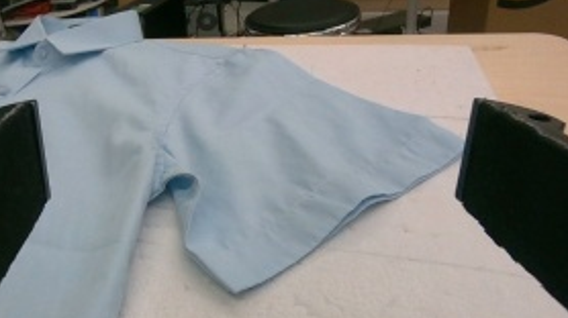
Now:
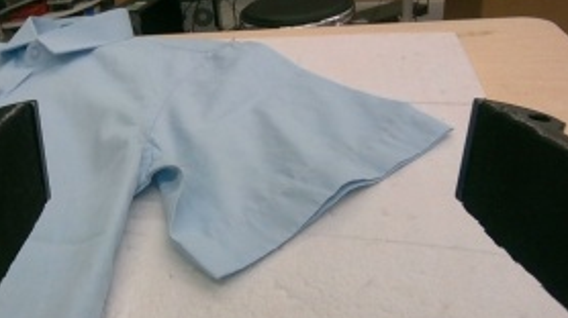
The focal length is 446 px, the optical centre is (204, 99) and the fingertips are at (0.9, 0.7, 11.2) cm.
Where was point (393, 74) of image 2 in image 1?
[408, 87]
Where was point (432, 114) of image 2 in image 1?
[450, 129]
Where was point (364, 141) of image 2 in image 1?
[382, 155]
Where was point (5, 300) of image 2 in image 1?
[13, 307]
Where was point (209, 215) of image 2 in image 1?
[225, 225]
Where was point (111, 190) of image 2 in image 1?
[124, 197]
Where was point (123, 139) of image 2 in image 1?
[136, 145]
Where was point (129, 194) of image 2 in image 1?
[143, 202]
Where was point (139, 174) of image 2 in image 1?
[153, 181]
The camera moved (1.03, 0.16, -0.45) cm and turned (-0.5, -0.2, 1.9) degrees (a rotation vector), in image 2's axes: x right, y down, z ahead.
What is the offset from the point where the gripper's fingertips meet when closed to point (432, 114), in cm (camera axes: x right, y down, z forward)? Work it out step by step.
Match in image 1: (450, 129)
Lens distortion: small
With the camera's turn undone = (450, 129) rotated by (0.5, 0.2, -1.9) degrees = (453, 117)
Parallax in x = 453 - 432 = 21 px
Pixels from centre = 453 - 204 = 249 px
Depth = (focal length * move right - pixels from centre * move ahead) / parallax = (446 * 1.03 - 249 * (-0.45)) / 21 = (459.38 - (-112.05)) / 21 = 571.43 / 21 = 27.2 cm
Right of the camera = (x - centre x) * depth / focal length = (432 - 204) * 27.2 / 446 = 13.9 cm
Down from the camera = (y - centre y) * depth / focal length = (114 - 99) * 27.2 / 446 = 0.9 cm
From the fingertips = (right, down, depth) - fingertips = (13.9, 0.9, 27.2) - (0.9, 0.7, 11.2) = (13.0, 0.2, 16.0) cm
Would the fingertips close on that exact spot? no
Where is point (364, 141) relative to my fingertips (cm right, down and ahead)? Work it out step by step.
Match in image 1: (382, 155)
Lens distortion: small
With the camera's turn undone = (382, 155) rotated by (0.5, 0.2, -1.9) degrees = (385, 145)
Parallax in x = 385 - 364 = 21 px
Pixels from centre = 385 - 204 = 181 px
Depth = (focal length * move right - pixels from centre * move ahead) / parallax = (446 * 1.03 - 181 * (-0.45)) / 21 = (459.38 - (-81.45)) / 21 = 540.83 / 21 = 25.8 cm
Right of the camera = (x - centre x) * depth / focal length = (364 - 204) * 25.8 / 446 = 9.3 cm
Down from the camera = (y - centre y) * depth / focal length = (141 - 99) * 25.8 / 446 = 2.4 cm
From the fingertips = (right, down, depth) - fingertips = (9.3, 2.4, 25.8) - (0.9, 0.7, 11.2) = (8.4, 1.7, 14.6) cm
Would the fingertips close on that exact spot? no
